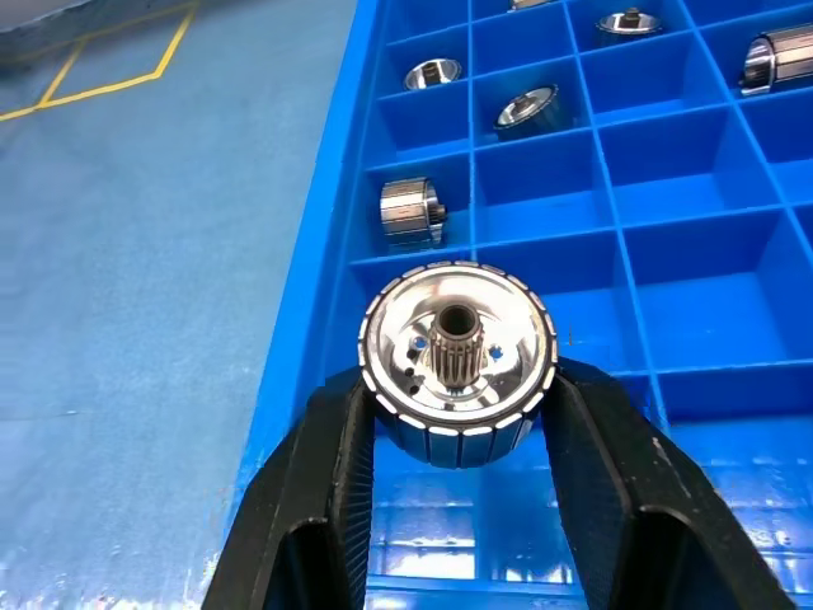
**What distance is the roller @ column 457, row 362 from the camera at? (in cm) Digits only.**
9.0

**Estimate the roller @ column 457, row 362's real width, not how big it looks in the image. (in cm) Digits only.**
3.6

